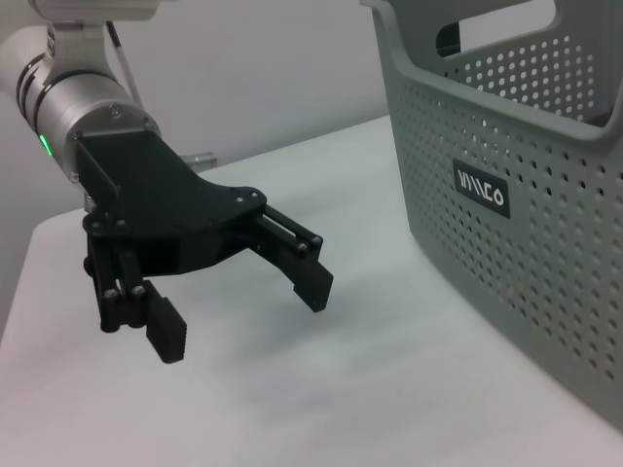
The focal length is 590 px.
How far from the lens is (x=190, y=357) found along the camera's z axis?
0.416 meters

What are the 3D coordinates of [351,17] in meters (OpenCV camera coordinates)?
(0.042, -0.266, 0.718)

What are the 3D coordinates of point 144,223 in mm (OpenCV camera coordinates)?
(-85, -7, 289)

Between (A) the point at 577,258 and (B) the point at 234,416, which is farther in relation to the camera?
(B) the point at 234,416

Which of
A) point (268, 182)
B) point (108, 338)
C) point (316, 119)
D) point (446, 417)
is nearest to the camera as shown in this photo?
point (446, 417)

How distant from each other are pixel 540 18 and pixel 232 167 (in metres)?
0.456

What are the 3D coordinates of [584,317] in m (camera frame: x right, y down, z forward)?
(0.124, 0.037, 0.276)

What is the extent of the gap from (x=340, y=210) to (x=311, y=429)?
0.263 meters

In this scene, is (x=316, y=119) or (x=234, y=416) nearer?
(x=234, y=416)

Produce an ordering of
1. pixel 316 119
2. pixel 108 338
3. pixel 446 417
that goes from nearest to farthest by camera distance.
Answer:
pixel 446 417 < pixel 108 338 < pixel 316 119

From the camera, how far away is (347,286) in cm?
44.8

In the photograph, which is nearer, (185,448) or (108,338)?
(185,448)

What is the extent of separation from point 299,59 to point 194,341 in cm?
41.8

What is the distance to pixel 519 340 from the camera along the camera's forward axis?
34.4cm

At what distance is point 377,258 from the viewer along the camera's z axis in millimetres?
474

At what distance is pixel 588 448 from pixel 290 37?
1.851ft

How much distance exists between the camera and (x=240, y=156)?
0.753m

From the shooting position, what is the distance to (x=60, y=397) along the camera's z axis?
0.409 metres

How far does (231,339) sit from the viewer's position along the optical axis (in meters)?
0.424

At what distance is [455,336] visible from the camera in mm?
376

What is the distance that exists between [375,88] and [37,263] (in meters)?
0.451

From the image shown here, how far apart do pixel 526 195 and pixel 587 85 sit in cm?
28.9

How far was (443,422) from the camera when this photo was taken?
1.048 feet
